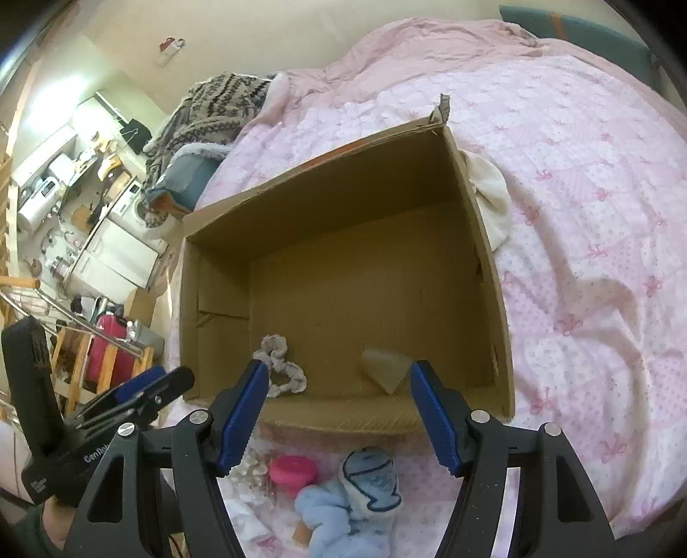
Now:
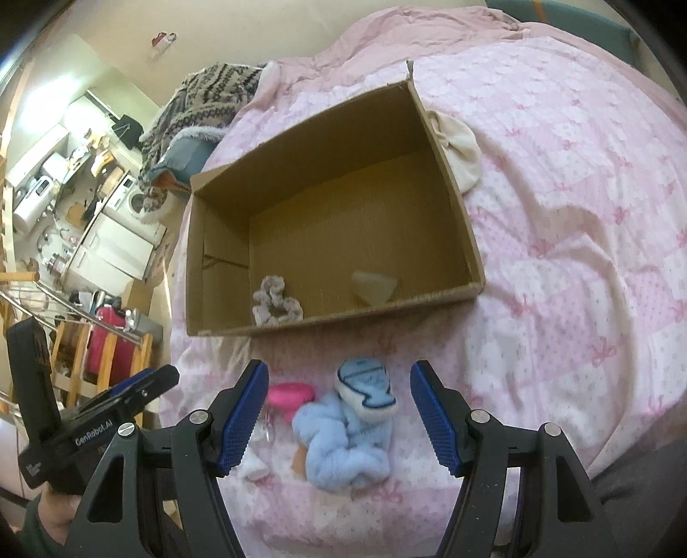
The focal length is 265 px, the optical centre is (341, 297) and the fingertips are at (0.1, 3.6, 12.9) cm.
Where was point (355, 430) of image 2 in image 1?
[358, 517]
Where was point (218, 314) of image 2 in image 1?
[214, 375]
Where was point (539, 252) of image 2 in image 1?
[566, 327]
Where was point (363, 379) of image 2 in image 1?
[370, 479]
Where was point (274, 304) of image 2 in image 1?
[276, 370]
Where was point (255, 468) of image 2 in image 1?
[257, 533]
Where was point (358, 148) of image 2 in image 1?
[375, 198]
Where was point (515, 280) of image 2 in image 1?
[538, 368]
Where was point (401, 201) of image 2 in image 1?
[422, 265]
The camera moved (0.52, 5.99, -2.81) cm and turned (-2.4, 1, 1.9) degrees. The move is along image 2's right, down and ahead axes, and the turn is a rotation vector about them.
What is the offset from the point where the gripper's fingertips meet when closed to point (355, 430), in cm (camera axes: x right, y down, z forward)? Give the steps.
Same point in image 1: (358, 517)
Lens distortion: too large to triangulate
Estimated depth ≈ 18.5 cm
Right of the camera ≈ 1.1 cm
Down from the camera ≈ 10.1 cm
Offset = (right, down, depth) − fingertips = (1.1, 10.1, 18.5) − (0.1, 3.6, 12.9) = (1.0, 6.5, 5.6) cm
Between the fingers? no
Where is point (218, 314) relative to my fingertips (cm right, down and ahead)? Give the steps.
Same point in image 1: (214, 375)
Lens distortion: too large to triangulate
Estimated depth ≈ 29.1 cm
Right of the camera ≈ -14.6 cm
Down from the camera ≈ 2.0 cm
Offset = (right, down, depth) − fingertips = (-14.6, 2.0, 29.1) − (0.1, 3.6, 12.9) = (-14.7, -1.6, 16.2) cm
Between the fingers? no
